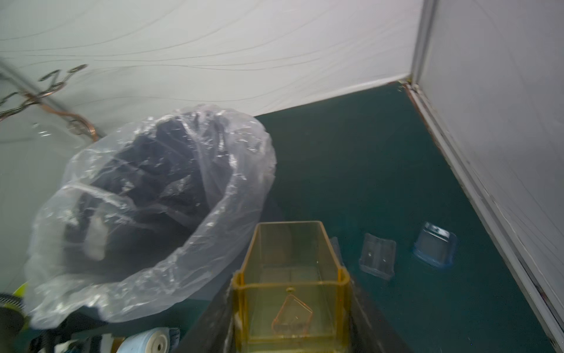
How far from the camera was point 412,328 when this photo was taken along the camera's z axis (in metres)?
0.317

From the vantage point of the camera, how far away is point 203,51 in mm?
557

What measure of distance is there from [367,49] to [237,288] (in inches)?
26.03

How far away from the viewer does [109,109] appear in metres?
0.703

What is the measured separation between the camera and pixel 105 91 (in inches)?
25.50

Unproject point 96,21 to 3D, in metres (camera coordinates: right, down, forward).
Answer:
(-0.485, -0.351, 0.496)

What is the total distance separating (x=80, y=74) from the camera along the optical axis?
0.601 m

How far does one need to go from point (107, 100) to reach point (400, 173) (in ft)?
3.072

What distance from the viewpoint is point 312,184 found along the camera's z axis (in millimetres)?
516

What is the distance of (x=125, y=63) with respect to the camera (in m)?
0.579

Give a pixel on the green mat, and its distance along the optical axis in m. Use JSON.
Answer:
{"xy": [396, 153], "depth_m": 0.501}

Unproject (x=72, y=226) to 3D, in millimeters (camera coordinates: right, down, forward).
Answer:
(-245, 57, 223)

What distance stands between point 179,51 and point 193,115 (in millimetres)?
393

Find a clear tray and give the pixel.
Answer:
(378,257)

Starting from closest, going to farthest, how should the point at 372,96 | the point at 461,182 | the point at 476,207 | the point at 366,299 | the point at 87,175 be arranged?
the point at 366,299 < the point at 87,175 < the point at 476,207 < the point at 461,182 < the point at 372,96

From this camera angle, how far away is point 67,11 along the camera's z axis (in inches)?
18.86

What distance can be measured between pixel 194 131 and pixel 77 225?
169mm

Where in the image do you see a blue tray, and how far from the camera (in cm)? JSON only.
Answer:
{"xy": [435, 245], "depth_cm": 37.0}

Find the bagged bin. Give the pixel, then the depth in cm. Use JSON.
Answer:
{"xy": [153, 198], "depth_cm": 31.1}

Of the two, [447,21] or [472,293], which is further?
[447,21]

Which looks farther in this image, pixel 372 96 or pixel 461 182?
pixel 372 96
